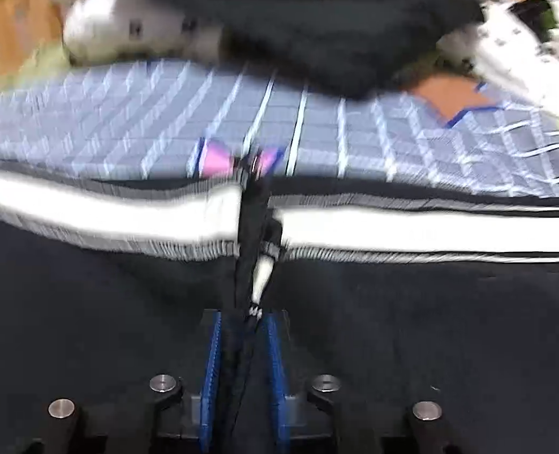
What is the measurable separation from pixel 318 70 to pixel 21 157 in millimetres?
370

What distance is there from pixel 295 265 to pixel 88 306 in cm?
11.7

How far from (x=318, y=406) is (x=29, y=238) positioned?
22.5cm

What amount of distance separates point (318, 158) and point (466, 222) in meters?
0.14

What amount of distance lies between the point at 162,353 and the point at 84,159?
244 mm

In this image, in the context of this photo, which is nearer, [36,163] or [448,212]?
[448,212]

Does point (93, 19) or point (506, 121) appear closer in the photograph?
point (506, 121)

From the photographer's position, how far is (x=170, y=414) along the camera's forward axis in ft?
0.22

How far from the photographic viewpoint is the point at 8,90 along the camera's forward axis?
0.53m

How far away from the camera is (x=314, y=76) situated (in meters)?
0.35

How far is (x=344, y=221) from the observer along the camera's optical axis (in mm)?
199

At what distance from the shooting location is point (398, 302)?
0.16m

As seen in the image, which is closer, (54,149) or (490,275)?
(490,275)

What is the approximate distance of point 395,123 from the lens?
33.0cm

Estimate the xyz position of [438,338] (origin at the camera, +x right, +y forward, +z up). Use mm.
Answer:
(79, 142, -53)

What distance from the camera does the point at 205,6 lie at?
352 millimetres

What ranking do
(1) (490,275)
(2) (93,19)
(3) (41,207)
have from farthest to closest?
1. (2) (93,19)
2. (3) (41,207)
3. (1) (490,275)

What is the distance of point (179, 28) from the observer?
450mm

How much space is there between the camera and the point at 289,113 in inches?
13.22

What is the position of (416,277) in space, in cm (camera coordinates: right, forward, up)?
(7.4, 16.5, -2.7)

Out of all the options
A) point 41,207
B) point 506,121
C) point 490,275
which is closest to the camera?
point 490,275

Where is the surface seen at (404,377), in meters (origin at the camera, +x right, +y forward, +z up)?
(0.058, 0.129, -0.066)

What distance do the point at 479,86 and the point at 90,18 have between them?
66.1 centimetres
